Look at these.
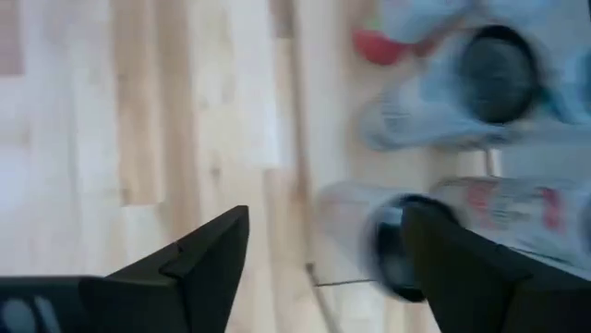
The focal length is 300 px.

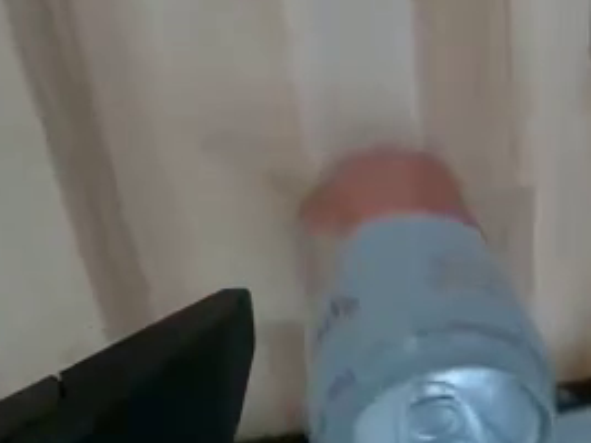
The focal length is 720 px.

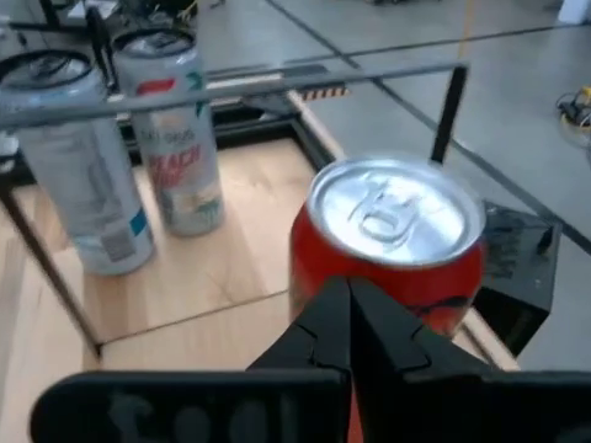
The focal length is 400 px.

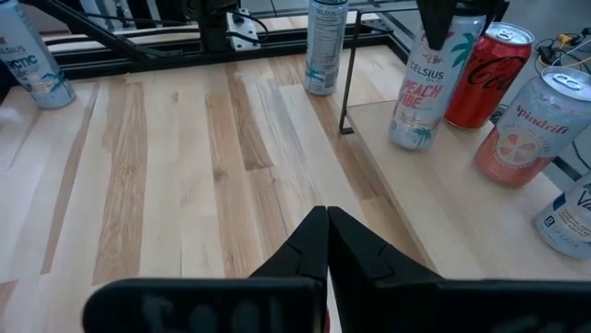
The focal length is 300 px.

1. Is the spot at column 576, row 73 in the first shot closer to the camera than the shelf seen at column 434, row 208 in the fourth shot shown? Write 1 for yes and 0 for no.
1
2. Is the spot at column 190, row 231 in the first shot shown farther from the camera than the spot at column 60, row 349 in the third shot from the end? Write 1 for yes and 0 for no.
0
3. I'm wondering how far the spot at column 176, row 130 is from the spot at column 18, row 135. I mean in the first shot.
about 13.4 centimeters
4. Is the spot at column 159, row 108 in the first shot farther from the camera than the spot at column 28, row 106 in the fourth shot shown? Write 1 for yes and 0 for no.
0
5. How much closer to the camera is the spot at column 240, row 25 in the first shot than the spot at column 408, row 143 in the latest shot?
7.5 centimeters
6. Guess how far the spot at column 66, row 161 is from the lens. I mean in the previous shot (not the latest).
about 23.9 centimeters
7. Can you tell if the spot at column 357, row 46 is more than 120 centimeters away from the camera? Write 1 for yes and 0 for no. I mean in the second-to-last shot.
1
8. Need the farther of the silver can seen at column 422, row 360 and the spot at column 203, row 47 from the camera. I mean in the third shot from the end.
the spot at column 203, row 47
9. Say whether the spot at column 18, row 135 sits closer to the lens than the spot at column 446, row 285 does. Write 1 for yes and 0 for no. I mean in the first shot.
0
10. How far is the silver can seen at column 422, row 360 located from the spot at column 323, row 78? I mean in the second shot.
about 13.9 centimeters
